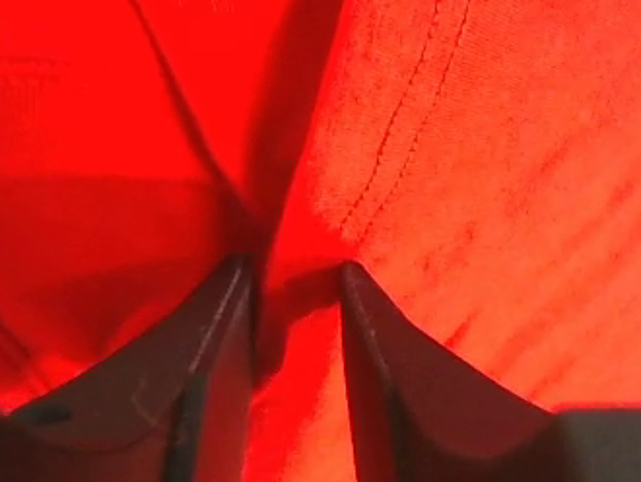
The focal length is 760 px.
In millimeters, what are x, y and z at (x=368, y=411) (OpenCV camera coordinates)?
(5, 17, 77)

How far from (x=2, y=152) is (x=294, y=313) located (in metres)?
0.065

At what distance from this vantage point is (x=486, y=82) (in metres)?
0.150

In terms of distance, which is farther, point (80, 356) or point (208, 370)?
point (80, 356)

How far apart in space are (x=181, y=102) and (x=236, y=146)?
0.013 meters

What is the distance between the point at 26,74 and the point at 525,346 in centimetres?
16.0

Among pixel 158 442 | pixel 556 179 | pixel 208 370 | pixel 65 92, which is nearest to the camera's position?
pixel 158 442

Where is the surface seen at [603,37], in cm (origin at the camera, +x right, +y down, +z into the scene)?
(6.1, -4.4, 16.2)

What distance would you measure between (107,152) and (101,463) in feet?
0.284

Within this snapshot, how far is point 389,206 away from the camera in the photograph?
15.2 cm

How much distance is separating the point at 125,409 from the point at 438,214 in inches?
3.96

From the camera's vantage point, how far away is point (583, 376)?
25.2cm

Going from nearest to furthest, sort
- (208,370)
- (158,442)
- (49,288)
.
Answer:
(158,442), (208,370), (49,288)

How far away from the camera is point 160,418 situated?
0.073m

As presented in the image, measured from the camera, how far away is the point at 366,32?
12.8cm

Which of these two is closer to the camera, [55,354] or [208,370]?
[208,370]

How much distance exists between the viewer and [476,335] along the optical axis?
202mm

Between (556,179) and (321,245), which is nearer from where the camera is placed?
(321,245)

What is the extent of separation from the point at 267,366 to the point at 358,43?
67mm

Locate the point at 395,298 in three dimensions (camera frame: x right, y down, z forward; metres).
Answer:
(0.017, 0.013, 0.172)

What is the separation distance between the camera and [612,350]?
252mm

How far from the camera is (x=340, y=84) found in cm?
13.1

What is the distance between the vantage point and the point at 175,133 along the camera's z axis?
0.416ft
